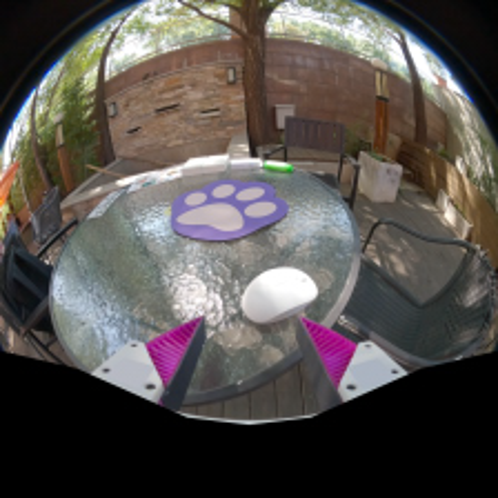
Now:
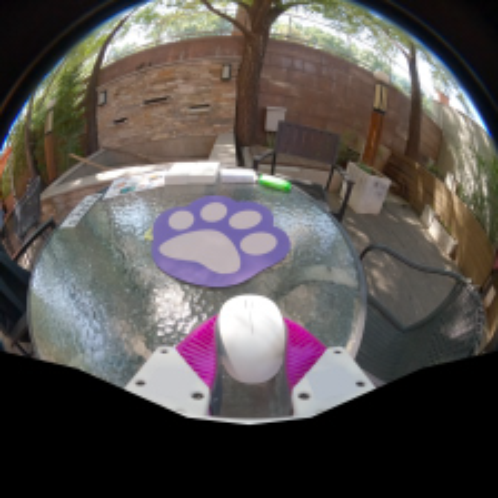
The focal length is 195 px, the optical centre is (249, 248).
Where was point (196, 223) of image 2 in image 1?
[208, 199]
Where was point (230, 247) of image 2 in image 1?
[235, 214]
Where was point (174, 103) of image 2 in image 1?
[185, 109]
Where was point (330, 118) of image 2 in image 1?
[338, 111]
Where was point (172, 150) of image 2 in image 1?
[188, 154]
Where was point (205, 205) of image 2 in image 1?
[216, 187]
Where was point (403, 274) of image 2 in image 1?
[421, 258]
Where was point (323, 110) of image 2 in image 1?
[331, 103]
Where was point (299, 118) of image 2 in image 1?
[308, 114]
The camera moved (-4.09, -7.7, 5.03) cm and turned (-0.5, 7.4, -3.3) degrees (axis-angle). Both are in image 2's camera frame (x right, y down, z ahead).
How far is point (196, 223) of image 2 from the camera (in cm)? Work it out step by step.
In image 1: (208, 199)
Lens distortion: small
Corrected for the turn = (208, 199) rotated by (0.5, -7.4, 3.3) degrees = (184, 192)
Parallax in y = 192 - 223 = -31 px
Pixels from centre = 192 - 248 = -56 px
Depth = (focal length * move down - pixels from centre * move ahead) / parallax = (195 * (-7.7) - (-56) * 5.03) / (-31) = (-1501.5 - (-281.68)) / (-31) = -1219.82 / (-31) = 39.3 cm
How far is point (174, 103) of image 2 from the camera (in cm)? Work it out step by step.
In image 1: (185, 109)
Lens distortion: too large to triangulate
Estimated depth ≈ 222.7 cm
